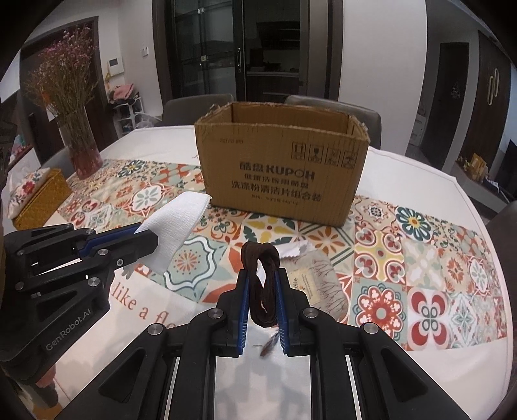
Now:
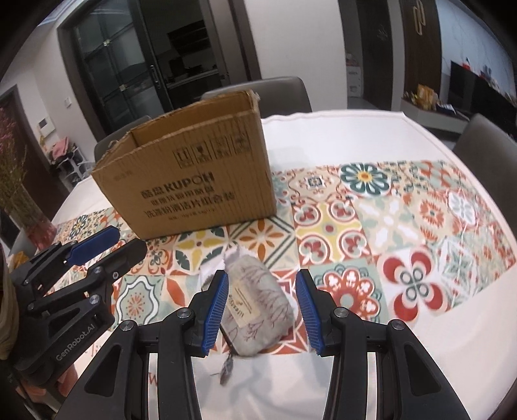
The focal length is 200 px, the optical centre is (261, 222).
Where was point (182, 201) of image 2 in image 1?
[274, 185]
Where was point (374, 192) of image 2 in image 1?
[419, 237]
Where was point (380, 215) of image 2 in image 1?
[419, 257]
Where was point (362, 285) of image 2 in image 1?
[395, 305]
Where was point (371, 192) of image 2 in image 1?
[416, 236]
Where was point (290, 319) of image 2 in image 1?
[344, 311]
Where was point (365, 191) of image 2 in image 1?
[412, 234]
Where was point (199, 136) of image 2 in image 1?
[321, 140]
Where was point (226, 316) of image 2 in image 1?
hidden
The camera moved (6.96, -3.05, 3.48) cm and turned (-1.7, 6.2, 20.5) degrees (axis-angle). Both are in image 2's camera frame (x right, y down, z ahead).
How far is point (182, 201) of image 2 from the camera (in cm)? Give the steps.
In image 1: (274, 185)
Lens distortion: too large to triangulate
Estimated depth ≈ 24.0 cm
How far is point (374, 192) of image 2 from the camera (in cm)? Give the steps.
In image 1: (419, 237)
Lens distortion: too large to triangulate
Estimated depth ≈ 27.7 cm
